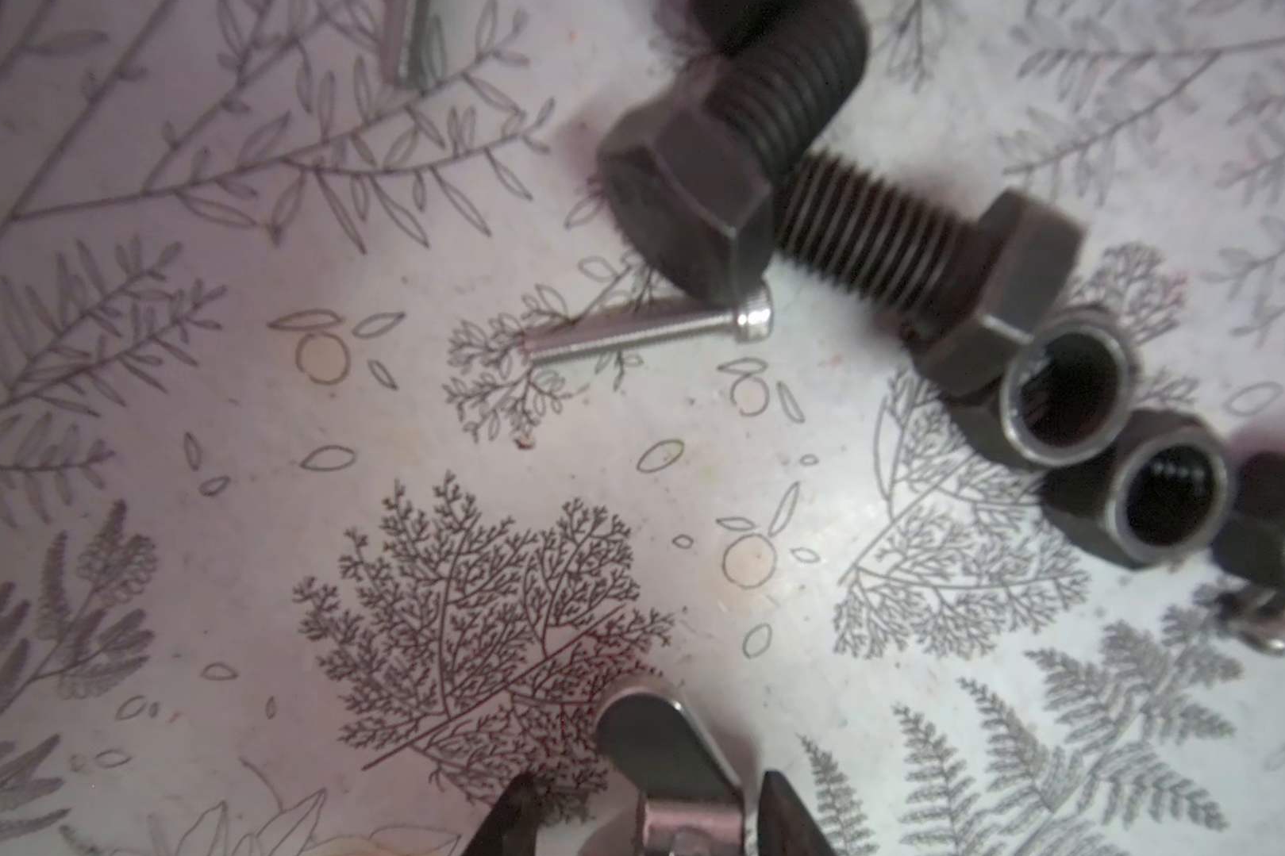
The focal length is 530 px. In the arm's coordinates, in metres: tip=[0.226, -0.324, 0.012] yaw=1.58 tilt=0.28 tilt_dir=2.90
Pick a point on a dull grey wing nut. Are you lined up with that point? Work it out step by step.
Dull grey wing nut: at (678, 836)
Where the gripper would land: (657, 789)
Offset right in the image ≈ 0.002 m
Offset up in the image ≈ 0.000 m
Image right, in the arm's axes = (cos(yaw), sin(yaw)) = (cos(1.58), sin(1.58)) = (-0.009, 1.000)
Image up, in the arm's axes = (-sin(yaw), cos(yaw)) = (-1.000, -0.009)
Move = offset right × image right + offset up × image up = 0.002 × (-0.009, 1.000) + 0.000 × (-1.000, -0.009) = (0.000, 0.002) m
Target = tip + move = (0.226, -0.324) + (0.000, 0.002) = (0.226, -0.322) m
Distance to move = √(0.000² + 0.002²) = 0.002 m
Lined up (within 0.02 m)? 0.002 < 0.02, so yes
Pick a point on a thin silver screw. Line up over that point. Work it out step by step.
Thin silver screw: at (653, 331)
Where the gripper would land: (657, 789)
Offset right in the image ≈ -0.001 m
Offset up in the image ≈ 0.073 m
Image right, in the arm's axes = (cos(yaw), sin(yaw)) = (cos(1.58), sin(1.58)) = (-0.009, 1.000)
Image up, in the arm's axes = (-sin(yaw), cos(yaw)) = (-1.000, -0.009)
Move = offset right × image right + offset up × image up = -0.001 × (-0.009, 1.000) + 0.073 × (-1.000, -0.009) = (-0.073, -0.002) m
Target = tip + move = (0.226, -0.324) + (-0.073, -0.002) = (0.153, -0.326) m
Distance to move = √((-0.073)² + (-0.002)²) = 0.073 m
Lined up to begin with (within 0.02 m)? 0.073 ≥ 0.02, so no
